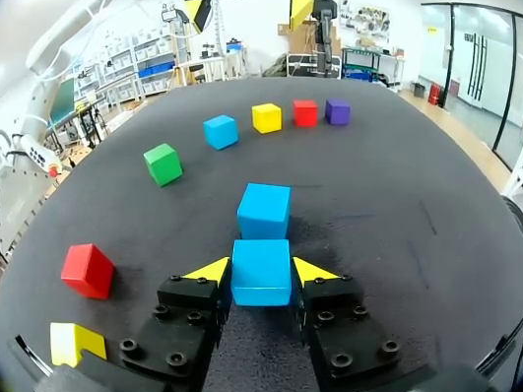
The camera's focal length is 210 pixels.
Exceeds 0.095 m in width: the yellow cube at pixel x=267, y=115? No.
To grasp the gripped blue cube at pixel x=260, y=261, what opening width is needed? (in m) Roughly is fine. 0.03
what's the real distance the green cube at pixel x=162, y=162 to the gripped blue cube at pixel x=260, y=261
(in m) Roughly is fine. 0.15
Compare the depth of the green cube at pixel x=162, y=162 and the gripped blue cube at pixel x=260, y=261; which is closer to the camera? gripped blue cube
